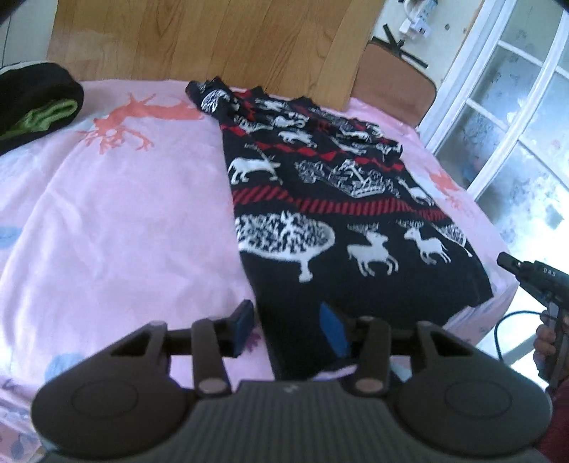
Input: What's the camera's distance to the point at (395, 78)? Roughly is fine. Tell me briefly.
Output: About 601 mm from the camera.
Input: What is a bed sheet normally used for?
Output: Covering a mattress
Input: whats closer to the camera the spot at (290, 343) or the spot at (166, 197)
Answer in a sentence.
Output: It's the spot at (290, 343).
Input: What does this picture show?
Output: A dark patterned garment with white animal figures and red bands lies spread on a pink sheet, with a black gripper in the foreground and another at the right edge.
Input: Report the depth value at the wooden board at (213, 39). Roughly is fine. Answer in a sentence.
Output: It's about 419 mm away.
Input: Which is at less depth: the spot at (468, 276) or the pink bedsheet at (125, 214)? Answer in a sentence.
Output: The pink bedsheet at (125, 214) sits closer.
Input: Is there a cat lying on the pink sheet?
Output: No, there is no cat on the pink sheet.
